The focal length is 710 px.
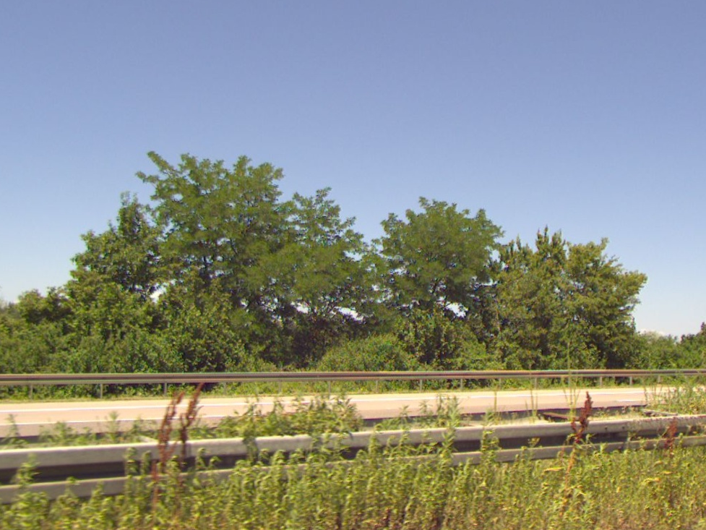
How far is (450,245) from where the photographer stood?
3484 cm

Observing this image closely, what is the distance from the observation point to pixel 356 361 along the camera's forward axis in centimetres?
2868

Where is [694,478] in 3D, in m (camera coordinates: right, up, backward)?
(2.96, -1.78, -6.06)

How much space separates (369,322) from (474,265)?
5885 mm

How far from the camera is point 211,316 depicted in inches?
1083

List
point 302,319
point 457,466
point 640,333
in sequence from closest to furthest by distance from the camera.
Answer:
1. point 457,466
2. point 302,319
3. point 640,333

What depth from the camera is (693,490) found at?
19.6ft

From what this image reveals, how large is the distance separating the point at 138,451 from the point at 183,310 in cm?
2346

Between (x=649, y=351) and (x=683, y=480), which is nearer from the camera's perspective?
(x=683, y=480)

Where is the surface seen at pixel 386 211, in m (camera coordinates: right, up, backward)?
(1.69, 2.55, -36.12)

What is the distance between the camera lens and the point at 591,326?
118 ft

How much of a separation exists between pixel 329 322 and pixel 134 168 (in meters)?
12.3

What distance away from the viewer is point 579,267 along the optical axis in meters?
38.9

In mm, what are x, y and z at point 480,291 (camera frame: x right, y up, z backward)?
(6904, -1425, -38710)

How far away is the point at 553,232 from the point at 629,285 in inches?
187

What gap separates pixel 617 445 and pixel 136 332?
20362 millimetres

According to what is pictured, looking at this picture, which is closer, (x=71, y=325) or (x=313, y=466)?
(x=313, y=466)

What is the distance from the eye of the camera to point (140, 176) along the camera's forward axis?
31188mm

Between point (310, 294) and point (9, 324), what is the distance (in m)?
11.9

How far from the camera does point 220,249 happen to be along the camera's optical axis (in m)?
35.4

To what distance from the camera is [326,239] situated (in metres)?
35.5

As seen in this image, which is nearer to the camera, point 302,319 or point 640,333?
point 302,319

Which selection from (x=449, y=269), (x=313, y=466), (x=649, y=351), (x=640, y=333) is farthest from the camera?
(x=640, y=333)
